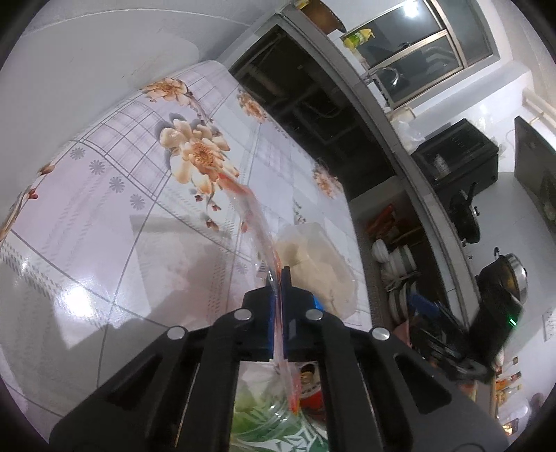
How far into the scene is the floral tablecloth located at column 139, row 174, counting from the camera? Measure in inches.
6.3 inches
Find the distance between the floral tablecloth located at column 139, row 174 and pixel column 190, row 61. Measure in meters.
0.334 meters
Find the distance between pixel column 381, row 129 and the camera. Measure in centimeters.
94.3 centimeters
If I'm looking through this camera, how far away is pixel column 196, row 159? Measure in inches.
9.3 inches
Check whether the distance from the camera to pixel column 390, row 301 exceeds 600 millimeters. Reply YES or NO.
YES
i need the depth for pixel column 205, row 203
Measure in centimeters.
22.1 centimeters
